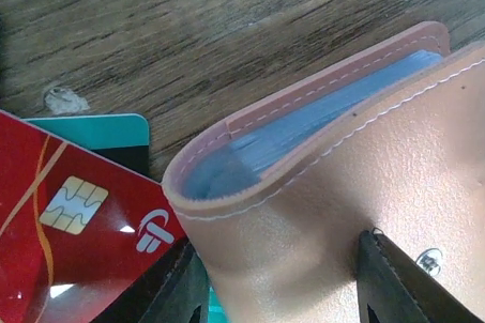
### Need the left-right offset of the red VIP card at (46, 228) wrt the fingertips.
4.5 cm left

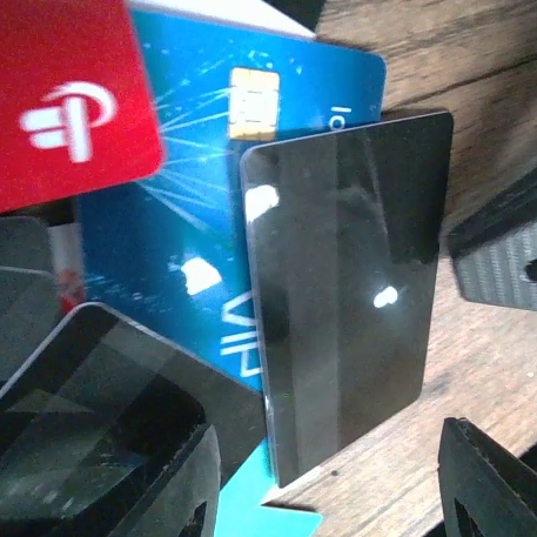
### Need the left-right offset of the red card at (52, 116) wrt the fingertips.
3.4 cm left

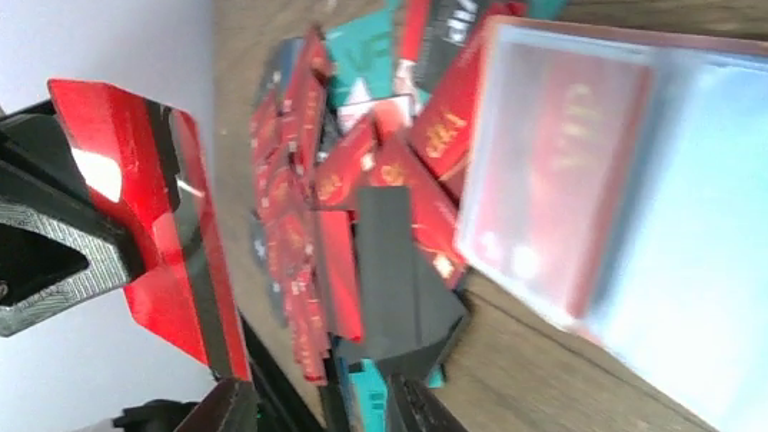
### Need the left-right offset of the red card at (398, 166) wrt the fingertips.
4.2 cm right

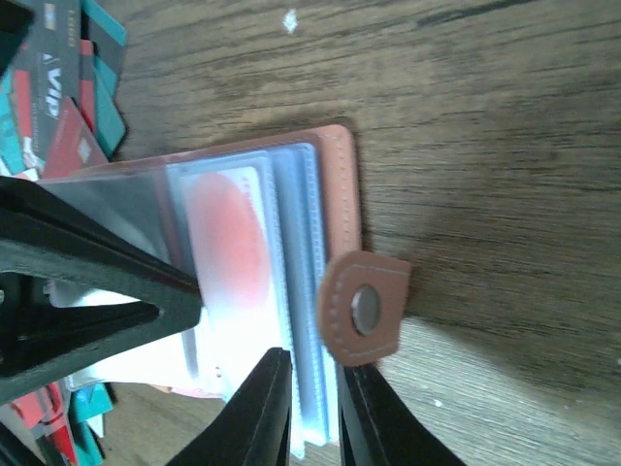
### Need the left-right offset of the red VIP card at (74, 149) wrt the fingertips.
12.2 cm left

